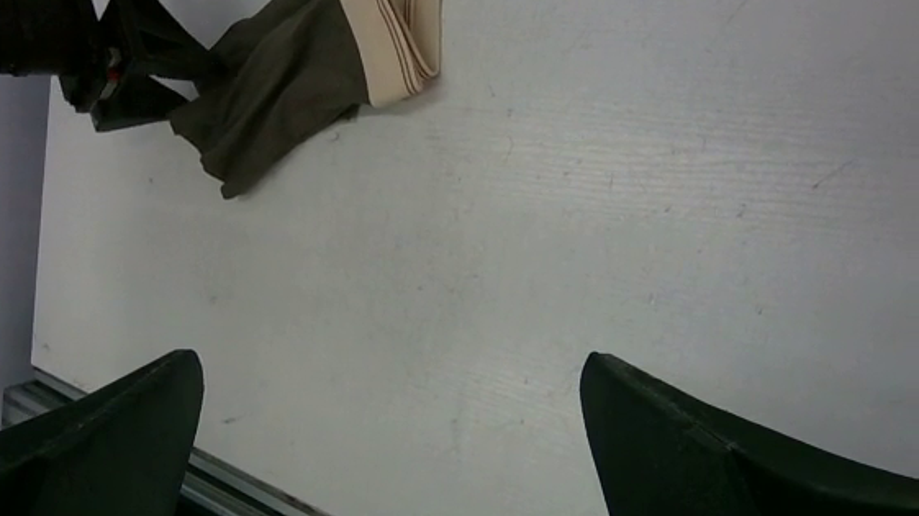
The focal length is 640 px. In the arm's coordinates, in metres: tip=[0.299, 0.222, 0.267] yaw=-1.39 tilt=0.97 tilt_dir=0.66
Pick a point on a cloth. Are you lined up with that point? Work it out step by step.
Cloth: at (349, 36)
Where the gripper would land if it went straight down: (640, 300)
Error right in the picture ≈ -0.180 m
Error up in the picture ≈ 0.172 m
Picture right, in the arm's axes = (cos(yaw), sin(yaw)) = (cos(-1.39), sin(-1.39)) = (0.180, -0.984)
Picture up, in the arm's axes = (-sin(yaw), cos(yaw)) = (0.984, 0.180)
Move = error right × picture right + error up × picture up = -0.180 × (0.180, -0.984) + 0.172 × (0.984, 0.180) = (0.137, 0.208) m
Target = tip + move = (0.299, 0.222) + (0.137, 0.208) = (0.436, 0.430) m
Length of the move = √(0.137² + 0.208²) = 0.249 m
Lined up (within 0.02 m)? 0.249 ≥ 0.02, so no
